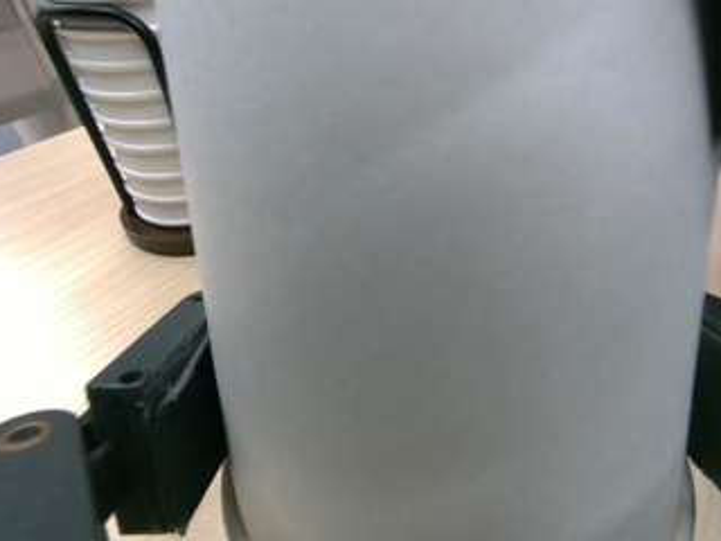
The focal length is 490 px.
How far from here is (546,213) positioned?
47mm

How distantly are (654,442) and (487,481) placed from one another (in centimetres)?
2.4

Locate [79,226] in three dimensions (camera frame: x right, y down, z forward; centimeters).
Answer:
(-17.8, -2.8, 33.0)

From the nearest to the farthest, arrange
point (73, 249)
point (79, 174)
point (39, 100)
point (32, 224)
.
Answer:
point (73, 249) < point (32, 224) < point (79, 174) < point (39, 100)

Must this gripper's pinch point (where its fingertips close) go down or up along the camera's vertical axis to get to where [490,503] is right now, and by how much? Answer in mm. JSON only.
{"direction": "down", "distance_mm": 22}

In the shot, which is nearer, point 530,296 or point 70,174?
point 530,296

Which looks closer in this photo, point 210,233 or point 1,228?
point 210,233

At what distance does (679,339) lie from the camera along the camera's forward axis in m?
0.059

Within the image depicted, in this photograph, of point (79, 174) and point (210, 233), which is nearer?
point (210, 233)

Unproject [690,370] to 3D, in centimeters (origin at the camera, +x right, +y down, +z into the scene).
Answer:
(4.6, 1.4, 6.4)

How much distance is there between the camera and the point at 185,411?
7.3cm

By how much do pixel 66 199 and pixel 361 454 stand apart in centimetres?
37.1

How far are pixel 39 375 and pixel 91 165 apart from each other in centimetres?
22.5

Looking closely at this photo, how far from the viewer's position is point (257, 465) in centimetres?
7.1

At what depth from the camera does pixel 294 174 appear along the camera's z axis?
5.1 cm

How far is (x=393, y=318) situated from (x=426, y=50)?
2.7 centimetres

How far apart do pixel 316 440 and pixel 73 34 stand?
25.1cm

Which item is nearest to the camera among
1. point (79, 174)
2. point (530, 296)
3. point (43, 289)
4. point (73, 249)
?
point (530, 296)

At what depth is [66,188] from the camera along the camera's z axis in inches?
14.81

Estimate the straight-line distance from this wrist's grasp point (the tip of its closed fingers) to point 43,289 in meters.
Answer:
0.255

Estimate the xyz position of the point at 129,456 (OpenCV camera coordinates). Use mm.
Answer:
(-31, 25, 69)

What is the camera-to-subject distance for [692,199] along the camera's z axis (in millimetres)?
52

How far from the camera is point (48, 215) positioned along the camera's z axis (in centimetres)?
34.7

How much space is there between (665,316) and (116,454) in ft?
0.242

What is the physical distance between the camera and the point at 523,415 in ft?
0.181

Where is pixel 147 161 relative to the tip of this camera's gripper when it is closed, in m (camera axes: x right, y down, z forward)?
(-0.131, -0.065, 0.155)

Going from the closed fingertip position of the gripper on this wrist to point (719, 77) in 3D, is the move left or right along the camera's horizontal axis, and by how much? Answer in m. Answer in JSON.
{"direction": "right", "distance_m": 0.018}
